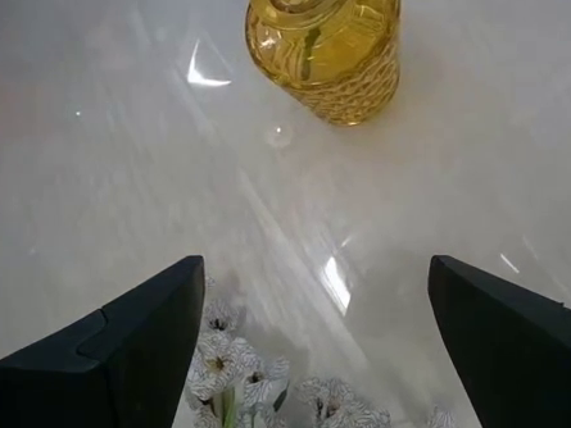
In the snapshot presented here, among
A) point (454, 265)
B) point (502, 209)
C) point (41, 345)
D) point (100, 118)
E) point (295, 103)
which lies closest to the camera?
point (41, 345)

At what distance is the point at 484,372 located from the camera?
0.085 meters

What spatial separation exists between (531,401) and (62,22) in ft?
1.352

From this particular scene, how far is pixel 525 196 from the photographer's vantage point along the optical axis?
0.711ft

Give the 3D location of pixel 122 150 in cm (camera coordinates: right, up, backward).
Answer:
(-12.3, 4.8, -31.1)

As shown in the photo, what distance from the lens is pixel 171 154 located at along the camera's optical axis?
11.64 inches

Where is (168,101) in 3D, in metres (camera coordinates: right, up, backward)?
(-0.086, 0.082, -0.302)

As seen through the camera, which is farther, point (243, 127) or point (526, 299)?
point (243, 127)

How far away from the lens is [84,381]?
0.052 meters

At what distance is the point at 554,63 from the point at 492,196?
7.9 centimetres

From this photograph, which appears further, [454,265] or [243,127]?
[243,127]

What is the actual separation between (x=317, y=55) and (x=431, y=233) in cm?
11.8

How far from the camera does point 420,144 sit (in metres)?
0.238

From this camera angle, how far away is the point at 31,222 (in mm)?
334

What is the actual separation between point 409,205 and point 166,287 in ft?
0.594

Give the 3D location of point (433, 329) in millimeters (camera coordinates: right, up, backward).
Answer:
(80, -63, -225)

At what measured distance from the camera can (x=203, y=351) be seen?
0.234 meters

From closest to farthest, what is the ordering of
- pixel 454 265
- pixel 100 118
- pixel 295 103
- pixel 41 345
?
1. pixel 41 345
2. pixel 454 265
3. pixel 295 103
4. pixel 100 118

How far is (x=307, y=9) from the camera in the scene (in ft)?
0.539

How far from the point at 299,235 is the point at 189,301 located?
0.169 m

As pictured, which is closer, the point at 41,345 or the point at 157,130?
the point at 41,345

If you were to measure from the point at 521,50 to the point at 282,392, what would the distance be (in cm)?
23.2

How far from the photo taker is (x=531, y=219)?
0.703 ft
